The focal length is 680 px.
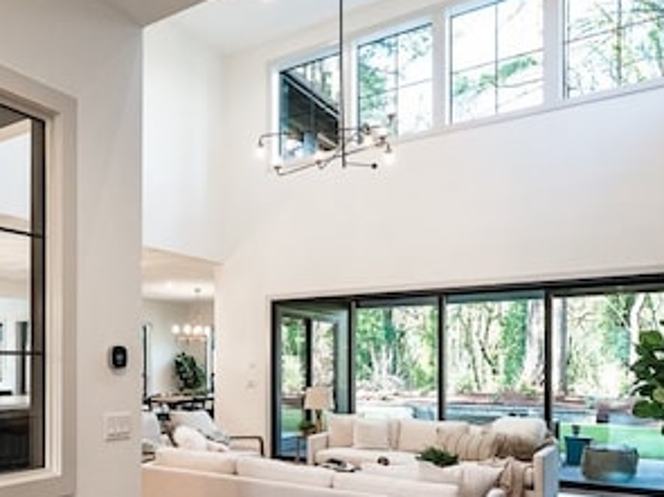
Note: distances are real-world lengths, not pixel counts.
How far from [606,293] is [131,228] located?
6.41 meters

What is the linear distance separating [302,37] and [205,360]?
832 centimetres

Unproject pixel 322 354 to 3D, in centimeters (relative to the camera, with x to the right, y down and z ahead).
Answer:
(-18, 151, 969)

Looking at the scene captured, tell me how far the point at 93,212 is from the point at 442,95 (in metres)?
6.92

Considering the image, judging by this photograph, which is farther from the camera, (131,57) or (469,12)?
(469,12)

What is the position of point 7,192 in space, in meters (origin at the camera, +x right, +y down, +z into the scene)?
(-1.38, -0.25, 2.70)

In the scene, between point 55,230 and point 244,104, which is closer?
point 55,230

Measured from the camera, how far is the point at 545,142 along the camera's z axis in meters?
8.42

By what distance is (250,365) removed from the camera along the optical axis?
32.3 ft

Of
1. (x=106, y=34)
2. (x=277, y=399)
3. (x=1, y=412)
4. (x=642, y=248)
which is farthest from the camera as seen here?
(x=277, y=399)

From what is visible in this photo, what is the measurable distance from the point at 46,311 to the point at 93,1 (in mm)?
1379

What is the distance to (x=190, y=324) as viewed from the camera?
15896mm

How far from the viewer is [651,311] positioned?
26.0ft

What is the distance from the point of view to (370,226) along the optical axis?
30.0ft

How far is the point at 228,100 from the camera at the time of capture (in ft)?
34.5

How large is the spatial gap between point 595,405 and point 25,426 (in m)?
6.97

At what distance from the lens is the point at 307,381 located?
385 inches

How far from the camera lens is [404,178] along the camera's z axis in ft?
29.6

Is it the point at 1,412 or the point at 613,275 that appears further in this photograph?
the point at 613,275

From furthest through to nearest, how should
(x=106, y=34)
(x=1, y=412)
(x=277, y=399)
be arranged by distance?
(x=277, y=399)
(x=106, y=34)
(x=1, y=412)

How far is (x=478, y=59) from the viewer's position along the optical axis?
905cm

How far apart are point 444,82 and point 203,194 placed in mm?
3529

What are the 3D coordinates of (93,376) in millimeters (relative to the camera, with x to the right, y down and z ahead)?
(-1019, 547, 2731)
